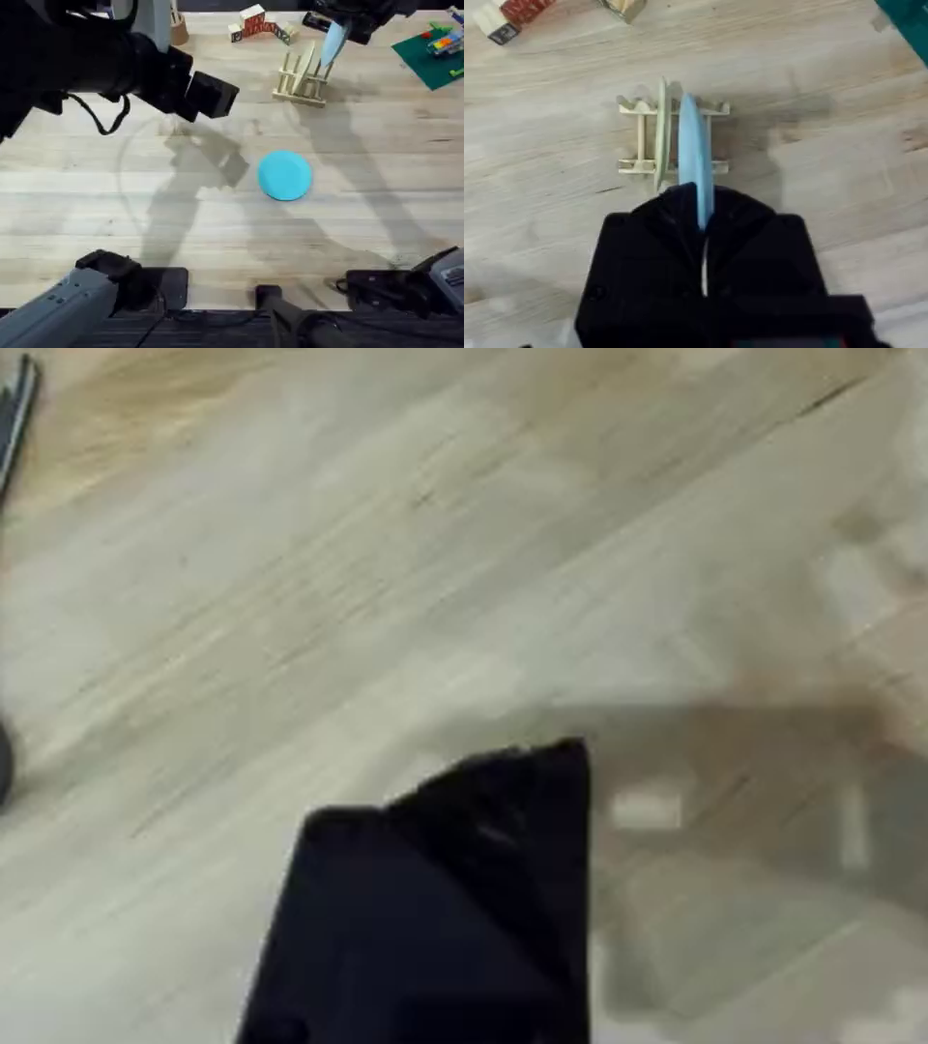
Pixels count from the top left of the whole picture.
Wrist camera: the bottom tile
Find out if the point at x=60, y=642 is farther than 100 cm from the camera
Write 1 for yes and 0 for no. -> 0
Would you say the point at x=86, y=904 sits under 20 cm away from the camera? Write 1 for yes and 0 for no. -> 0
Quick check: how far is the point at x=856, y=456 from the point at x=60, y=642? In centimeters, please. -> Approximately 33.9 cm
From the viewpoint of this shot, is the point at x=856, y=456 under 70 cm away? Write 1 for yes and 0 for no. -> 1
please estimate depth for the point at x=230, y=896
In centimeters, please. -> Approximately 42.5 cm
Depth of the point at x=7, y=636 from the viewer? In centimeters, please. -> Approximately 45.4 cm
Tell me the distance from the camera to the point at x=117, y=729. In centimeters, please. -> Approximately 44.1 cm
